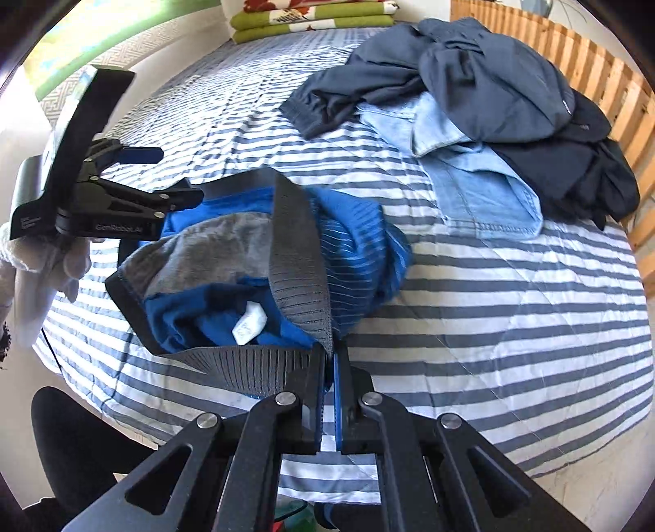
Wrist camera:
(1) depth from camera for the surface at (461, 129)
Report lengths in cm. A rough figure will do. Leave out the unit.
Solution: 19
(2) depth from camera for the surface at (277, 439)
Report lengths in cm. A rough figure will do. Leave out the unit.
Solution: 6
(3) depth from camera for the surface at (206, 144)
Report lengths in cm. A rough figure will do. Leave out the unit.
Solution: 32
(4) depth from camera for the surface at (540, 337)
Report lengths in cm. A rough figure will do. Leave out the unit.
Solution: 15
